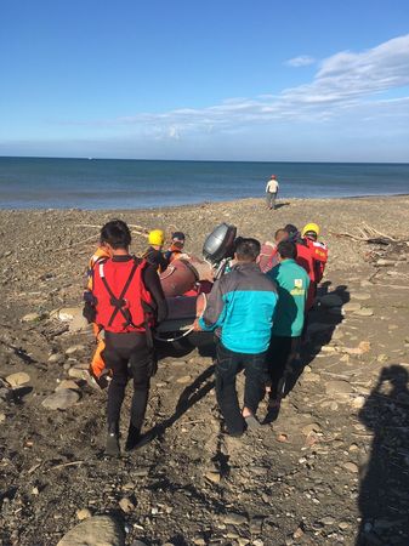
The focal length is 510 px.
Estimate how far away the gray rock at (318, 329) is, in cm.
742.6
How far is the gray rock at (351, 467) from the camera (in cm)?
399.0
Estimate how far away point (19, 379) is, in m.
5.63
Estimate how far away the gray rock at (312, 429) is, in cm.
463.3
